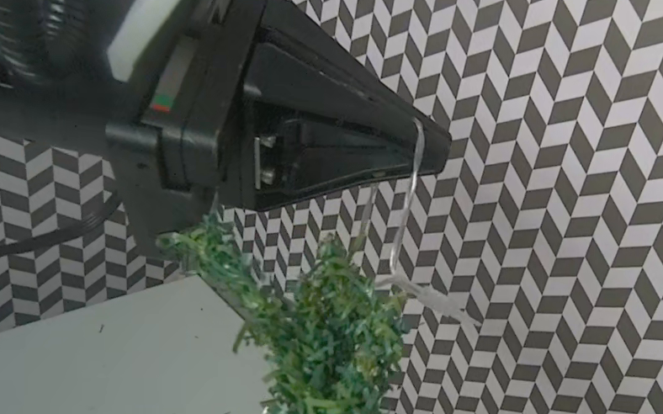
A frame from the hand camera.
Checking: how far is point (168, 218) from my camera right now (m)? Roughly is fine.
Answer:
I'd estimate 0.22 meters.
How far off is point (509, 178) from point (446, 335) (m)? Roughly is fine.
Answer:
It comes to 0.18 meters.
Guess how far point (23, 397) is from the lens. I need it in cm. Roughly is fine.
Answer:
Close to 70 centimeters.
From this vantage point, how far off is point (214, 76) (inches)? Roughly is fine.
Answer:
About 8 inches from the camera.
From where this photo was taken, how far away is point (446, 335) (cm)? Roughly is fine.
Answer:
Point (446, 335) sits about 57 centimeters away.
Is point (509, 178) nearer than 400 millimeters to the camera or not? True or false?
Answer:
false
